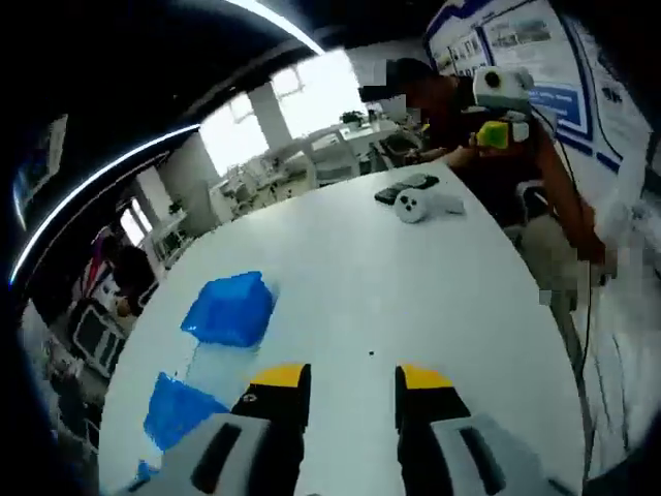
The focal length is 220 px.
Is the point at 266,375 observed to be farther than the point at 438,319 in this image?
No

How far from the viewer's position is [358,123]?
2.586m

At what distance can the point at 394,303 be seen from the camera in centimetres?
28.3

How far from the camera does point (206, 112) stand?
124.12 inches

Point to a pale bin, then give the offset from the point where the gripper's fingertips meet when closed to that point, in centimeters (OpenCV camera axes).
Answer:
(220, 364), offset (-20.9, 10.8, 17.0)

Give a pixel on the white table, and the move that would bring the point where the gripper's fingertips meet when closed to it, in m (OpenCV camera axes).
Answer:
(341, 269), offset (-0.007, -0.051, 0.249)

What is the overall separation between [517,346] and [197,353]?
20.08 inches

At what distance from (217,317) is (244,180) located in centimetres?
432.6

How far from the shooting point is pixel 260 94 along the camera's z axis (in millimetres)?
3228

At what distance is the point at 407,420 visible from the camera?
0.062m

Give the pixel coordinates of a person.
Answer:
(516,165)

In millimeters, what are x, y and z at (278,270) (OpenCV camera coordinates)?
(-143, 2, 438)

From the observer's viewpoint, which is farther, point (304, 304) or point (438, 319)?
point (304, 304)

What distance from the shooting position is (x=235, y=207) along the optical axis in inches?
146.32

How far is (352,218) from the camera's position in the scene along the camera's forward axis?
0.496m

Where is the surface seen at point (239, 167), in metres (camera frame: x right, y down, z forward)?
(-2.191, -2.060, 3.684)

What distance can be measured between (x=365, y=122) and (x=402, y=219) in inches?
119.50

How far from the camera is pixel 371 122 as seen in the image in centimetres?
176.9

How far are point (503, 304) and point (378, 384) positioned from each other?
18.0 cm

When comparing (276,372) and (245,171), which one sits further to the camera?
(245,171)
